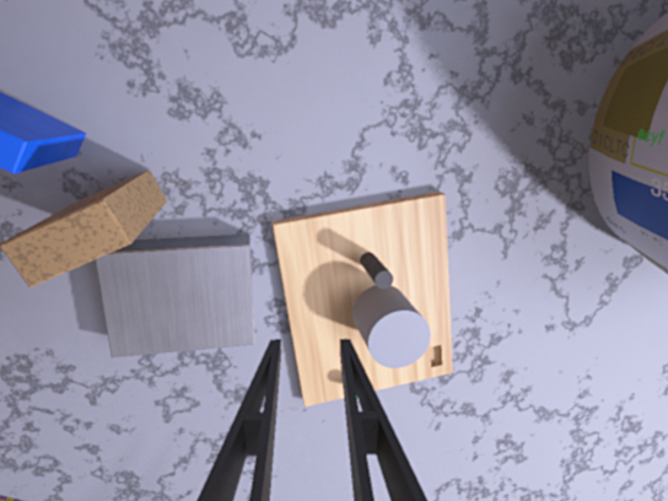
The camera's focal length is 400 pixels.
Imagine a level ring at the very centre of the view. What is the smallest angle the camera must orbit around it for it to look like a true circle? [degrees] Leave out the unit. 23
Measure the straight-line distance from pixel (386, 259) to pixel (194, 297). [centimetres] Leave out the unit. 11.5
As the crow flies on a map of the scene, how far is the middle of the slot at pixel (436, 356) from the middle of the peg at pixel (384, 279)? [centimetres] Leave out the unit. 8.9
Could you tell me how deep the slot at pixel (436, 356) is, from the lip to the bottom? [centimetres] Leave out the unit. 0.5
